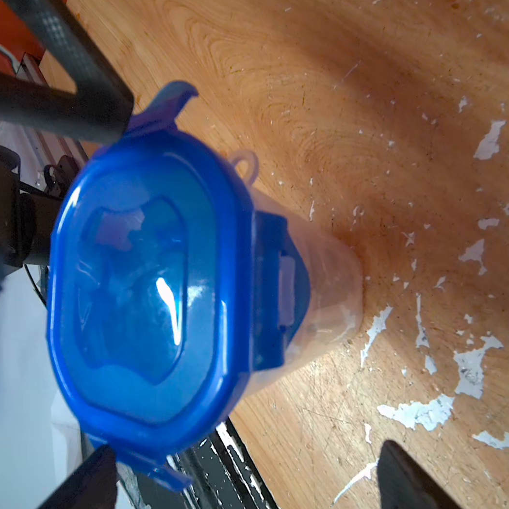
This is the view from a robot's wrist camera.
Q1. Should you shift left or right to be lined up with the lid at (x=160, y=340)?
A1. Going by the photo, left.

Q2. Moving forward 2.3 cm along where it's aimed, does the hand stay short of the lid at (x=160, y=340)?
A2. no

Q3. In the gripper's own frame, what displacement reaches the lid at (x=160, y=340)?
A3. Go 2.5 cm left, 3.3 cm up and 0.9 cm forward.

